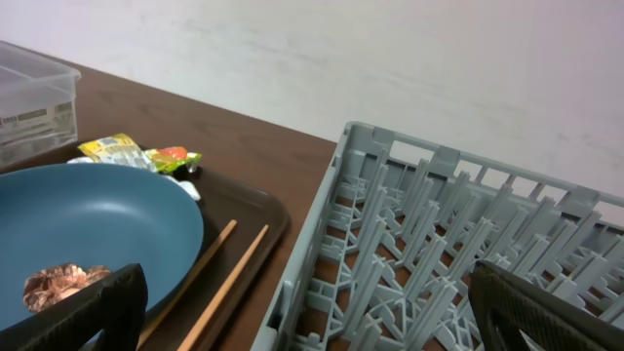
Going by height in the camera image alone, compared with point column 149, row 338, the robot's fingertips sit higher.
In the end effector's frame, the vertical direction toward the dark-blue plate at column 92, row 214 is down.
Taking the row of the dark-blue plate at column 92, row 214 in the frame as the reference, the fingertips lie below it.
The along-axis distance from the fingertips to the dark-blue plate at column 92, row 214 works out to 0.195 meters.
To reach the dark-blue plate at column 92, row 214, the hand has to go left.
